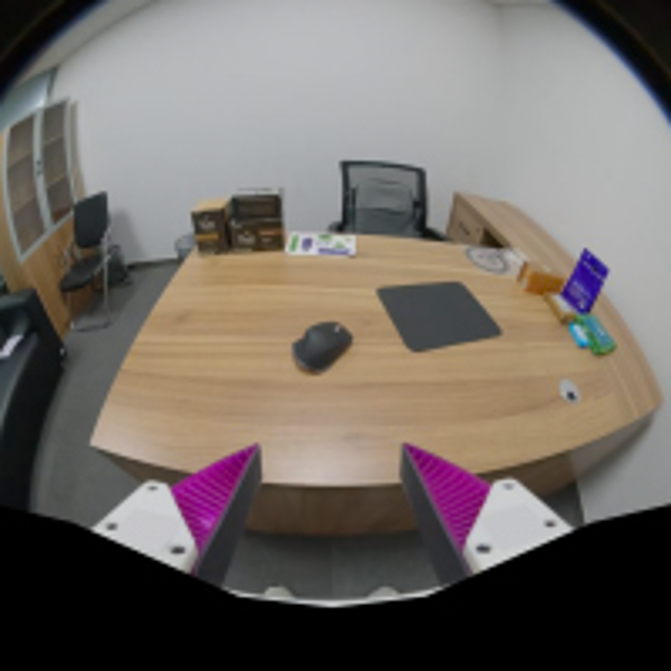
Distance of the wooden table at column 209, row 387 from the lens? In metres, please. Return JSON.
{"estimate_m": 0.463}

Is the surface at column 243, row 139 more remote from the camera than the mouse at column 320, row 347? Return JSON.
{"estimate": true}

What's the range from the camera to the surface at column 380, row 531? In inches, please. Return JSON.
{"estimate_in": 31.6}

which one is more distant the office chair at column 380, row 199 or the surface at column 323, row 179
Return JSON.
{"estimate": "surface at column 323, row 179"}

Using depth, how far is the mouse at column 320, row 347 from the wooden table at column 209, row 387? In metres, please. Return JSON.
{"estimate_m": 0.203}

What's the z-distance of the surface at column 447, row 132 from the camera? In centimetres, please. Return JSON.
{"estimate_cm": 148.2}

